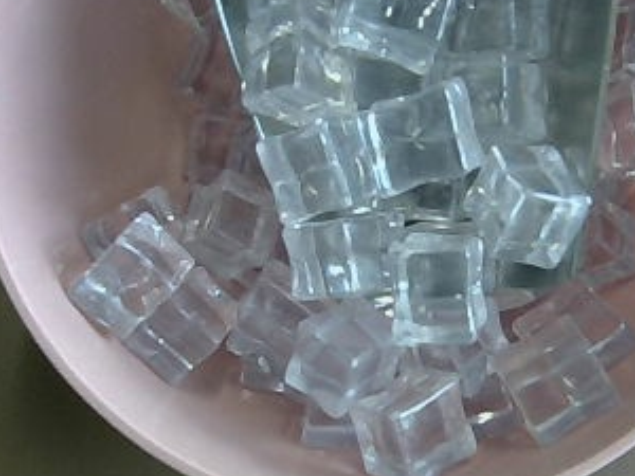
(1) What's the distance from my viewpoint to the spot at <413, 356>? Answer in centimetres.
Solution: 24.9 centimetres
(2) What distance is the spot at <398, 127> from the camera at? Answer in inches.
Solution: 9.4 inches
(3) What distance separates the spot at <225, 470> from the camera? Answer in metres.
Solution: 0.233 metres
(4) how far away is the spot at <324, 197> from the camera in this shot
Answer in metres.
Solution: 0.246 metres
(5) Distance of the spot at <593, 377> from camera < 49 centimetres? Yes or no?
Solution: Yes
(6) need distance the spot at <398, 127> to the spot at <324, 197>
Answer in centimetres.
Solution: 2.5 centimetres
